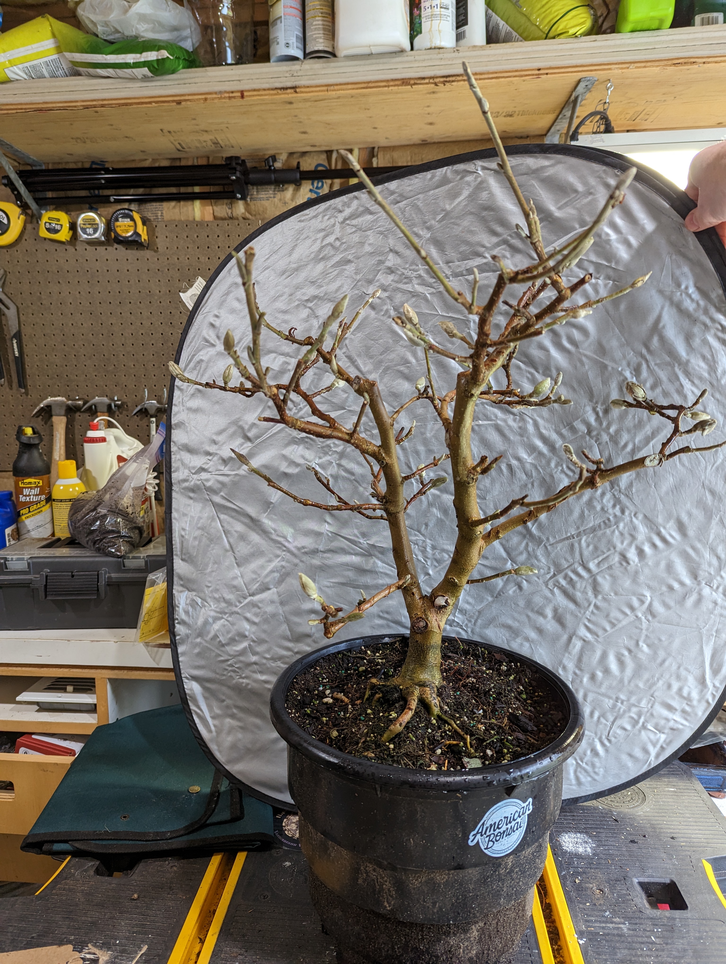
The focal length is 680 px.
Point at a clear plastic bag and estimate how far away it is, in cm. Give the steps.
Pixel: (118, 505)
Opposite edges: (90, 548), (165, 427)
Span in pixels = √((165 − 90)² + (548 − 427)²) = 142 px
Actual span ≈ 25.4 cm
Distance from the camera = focal length × actual span / span in pixels = 680 × 25.4 / 142 = 121.6 cm
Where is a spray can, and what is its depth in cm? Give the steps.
Pixel: (32, 486)
Opposite edges: (27, 425), (36, 538)
Span in pixels = √((36 − 27)² + (538 − 425)²) = 113 px
Actual span ≈ 22.0 cm
Distance from the camera = focal length × actual span / span in pixels = 680 × 22.0 / 113 = 132.4 cm
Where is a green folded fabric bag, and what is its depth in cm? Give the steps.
Pixel: (147, 796)
Opposite edges: (52, 796), (270, 808)
Span in pixels = √((270 − 52)² + (808 − 796)²) = 218 px
Actual span ≈ 30.6 cm
Distance from the camera = focal length × actual span / span in pixels = 680 × 30.6 / 218 = 95.4 cm
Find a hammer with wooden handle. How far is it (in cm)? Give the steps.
Pixel: (58, 432)
Opposite edges: (51, 491), (56, 398)
Span in pixels = √((56 − 51)² + (491 − 398)²) = 93 px
Actual span ≈ 18.8 cm
Distance from the camera = focal length × actual span / span in pixels = 680 × 18.8 / 93 = 137.5 cm
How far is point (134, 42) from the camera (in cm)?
107.5
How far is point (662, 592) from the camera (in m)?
0.904
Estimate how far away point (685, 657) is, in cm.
91.1
